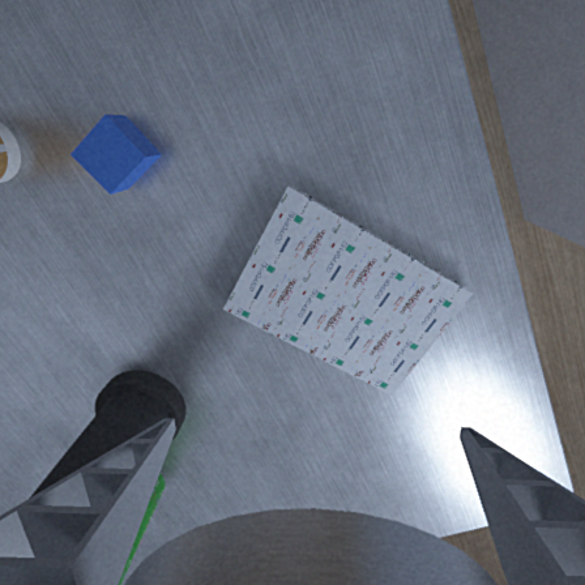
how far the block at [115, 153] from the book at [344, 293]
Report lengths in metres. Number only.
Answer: 0.212
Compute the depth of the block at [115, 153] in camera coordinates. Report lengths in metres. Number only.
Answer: 0.308
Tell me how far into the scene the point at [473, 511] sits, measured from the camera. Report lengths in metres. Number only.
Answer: 0.459
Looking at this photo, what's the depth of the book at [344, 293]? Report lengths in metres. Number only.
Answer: 0.353
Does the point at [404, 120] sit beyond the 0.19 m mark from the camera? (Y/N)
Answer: Y
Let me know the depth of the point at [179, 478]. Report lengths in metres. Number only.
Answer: 0.474
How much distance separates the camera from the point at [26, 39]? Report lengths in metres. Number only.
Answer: 0.314
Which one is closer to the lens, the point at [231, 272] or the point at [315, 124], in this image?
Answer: point at [315, 124]
